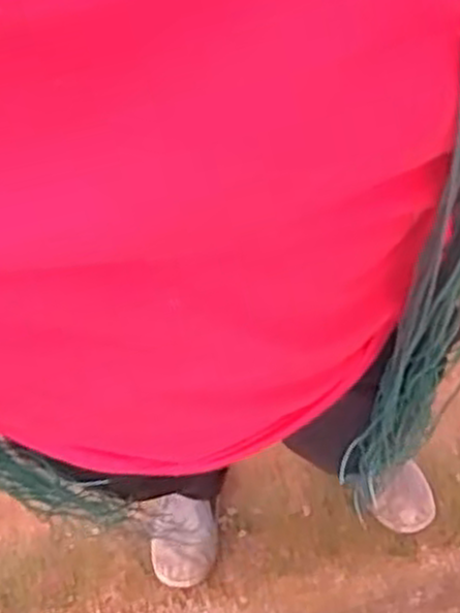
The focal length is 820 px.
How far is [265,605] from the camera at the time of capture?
1.152 meters

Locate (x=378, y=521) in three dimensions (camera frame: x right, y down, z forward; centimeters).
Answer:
(23.1, 33.3, 123.2)

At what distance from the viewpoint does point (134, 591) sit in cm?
119.2

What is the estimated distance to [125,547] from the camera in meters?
1.246

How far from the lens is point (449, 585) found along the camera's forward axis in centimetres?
114.0

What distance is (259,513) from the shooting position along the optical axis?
1.279 meters

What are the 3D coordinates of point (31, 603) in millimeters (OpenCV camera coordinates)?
(-301, 447, 1211)

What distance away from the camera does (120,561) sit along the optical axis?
1228 mm

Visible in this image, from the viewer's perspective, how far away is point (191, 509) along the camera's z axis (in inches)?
47.85

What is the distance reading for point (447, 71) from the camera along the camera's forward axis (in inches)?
8.23

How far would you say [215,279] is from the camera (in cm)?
25.8

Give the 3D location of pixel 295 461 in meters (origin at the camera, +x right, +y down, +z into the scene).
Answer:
(0.107, 0.256, 1.332)
